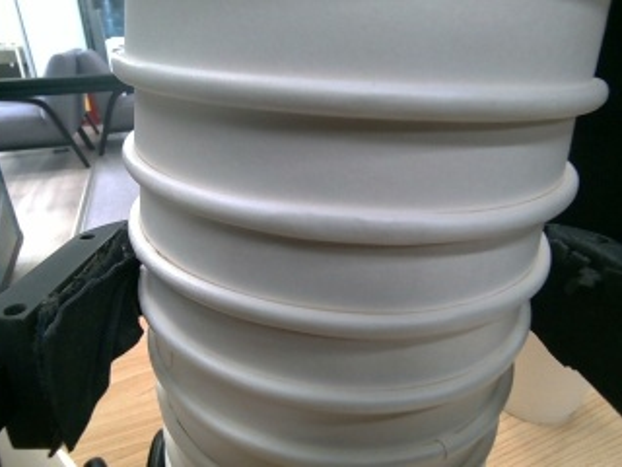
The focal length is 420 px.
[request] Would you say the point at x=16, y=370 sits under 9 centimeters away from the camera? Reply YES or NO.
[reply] YES
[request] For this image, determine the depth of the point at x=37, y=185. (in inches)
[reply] 102.0 inches
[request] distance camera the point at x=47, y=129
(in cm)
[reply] 272.7 centimeters
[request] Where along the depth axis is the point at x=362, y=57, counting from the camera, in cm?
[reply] 4.3 centimeters
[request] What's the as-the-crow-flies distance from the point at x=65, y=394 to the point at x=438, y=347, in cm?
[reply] 5.9 centimeters
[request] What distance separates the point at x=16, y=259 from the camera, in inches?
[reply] 65.9 inches
